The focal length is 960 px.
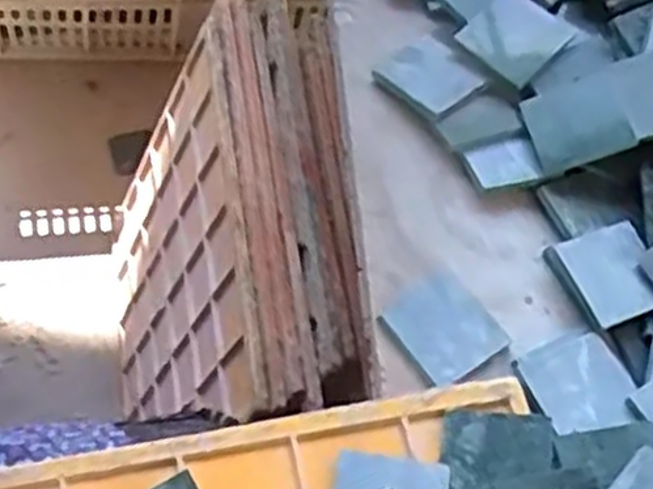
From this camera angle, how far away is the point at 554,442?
0.43m

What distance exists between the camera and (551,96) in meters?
0.53

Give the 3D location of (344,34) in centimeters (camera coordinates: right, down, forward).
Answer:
(1.1, -12.3, 56.8)

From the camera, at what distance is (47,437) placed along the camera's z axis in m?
0.47

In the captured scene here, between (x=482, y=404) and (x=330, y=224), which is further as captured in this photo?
(x=330, y=224)

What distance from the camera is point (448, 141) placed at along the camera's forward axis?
526 mm

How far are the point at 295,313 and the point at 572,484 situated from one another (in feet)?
0.83

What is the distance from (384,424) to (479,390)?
0.05 meters

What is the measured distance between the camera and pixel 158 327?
2.733 ft

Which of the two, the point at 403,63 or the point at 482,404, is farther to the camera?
the point at 403,63

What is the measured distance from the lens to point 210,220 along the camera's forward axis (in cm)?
71.8

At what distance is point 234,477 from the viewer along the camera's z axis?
0.44 metres

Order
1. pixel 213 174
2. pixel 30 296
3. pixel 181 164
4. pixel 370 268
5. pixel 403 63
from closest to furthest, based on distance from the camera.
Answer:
pixel 370 268 < pixel 403 63 < pixel 213 174 < pixel 181 164 < pixel 30 296

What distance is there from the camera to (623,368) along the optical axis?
47.4 centimetres

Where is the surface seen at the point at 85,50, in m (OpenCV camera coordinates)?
(-0.262, -0.211, 1.039)

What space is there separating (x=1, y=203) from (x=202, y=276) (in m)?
0.35

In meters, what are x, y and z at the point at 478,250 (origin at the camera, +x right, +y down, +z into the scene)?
(0.079, 0.003, 0.504)

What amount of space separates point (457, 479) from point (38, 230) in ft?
2.21

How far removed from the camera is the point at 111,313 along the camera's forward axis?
3.121ft

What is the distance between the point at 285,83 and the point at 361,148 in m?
0.19

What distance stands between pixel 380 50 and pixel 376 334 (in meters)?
0.18

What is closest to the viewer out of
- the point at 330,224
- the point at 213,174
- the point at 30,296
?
the point at 330,224

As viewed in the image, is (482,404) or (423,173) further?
(423,173)
